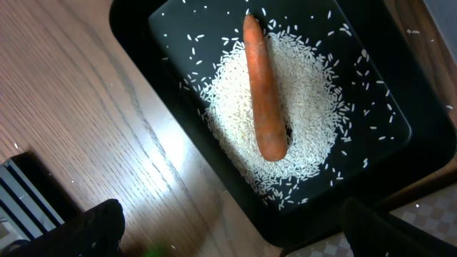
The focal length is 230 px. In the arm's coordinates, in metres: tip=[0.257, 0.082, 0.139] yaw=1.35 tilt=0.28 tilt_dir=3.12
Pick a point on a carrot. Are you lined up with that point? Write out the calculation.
Carrot: pixel (268, 121)
Spot straight below the gripper: (237, 135)
Error right in the picture ≈ 0.027 m
Error up in the picture ≈ 0.019 m
Picture right, in the arm's axes = (cos(yaw), sin(yaw)) = (cos(1.35), sin(1.35)) = (0.219, 0.976)
Picture up, in the arm's axes = (-sin(yaw), cos(yaw)) = (-0.976, 0.219)
Move = error right × picture right + error up × picture up = 0.027 × (0.219, 0.976) + 0.019 × (-0.976, 0.219) = (-0.013, 0.031) m
New position = tip + move = (0.257, 0.082) + (-0.013, 0.031) = (0.244, 0.113) m
Length of the move = √((-0.013)² + 0.031²) = 0.034 m
Lined up (within 0.02 m)? 0.034 ≥ 0.02, so no
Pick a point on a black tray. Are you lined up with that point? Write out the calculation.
Black tray: pixel (423, 131)
Spot straight below the gripper: (237, 135)
Error right in the picture ≈ 0.172 m
Error up in the picture ≈ 0.012 m
Picture right, in the arm's axes = (cos(yaw), sin(yaw)) = (cos(1.35), sin(1.35)) = (0.219, 0.976)
Picture up, in the arm's axes = (-sin(yaw), cos(yaw)) = (-0.976, 0.219)
Move = error right × picture right + error up × picture up = 0.172 × (0.219, 0.976) + 0.012 × (-0.976, 0.219) = (0.026, 0.170) m
New position = tip + move = (0.257, 0.082) + (0.026, 0.170) = (0.283, 0.252) m
Length of the move = √(0.026² + 0.170²) = 0.172 m
Lined up (within 0.02 m)? 0.172 ≥ 0.02, so no
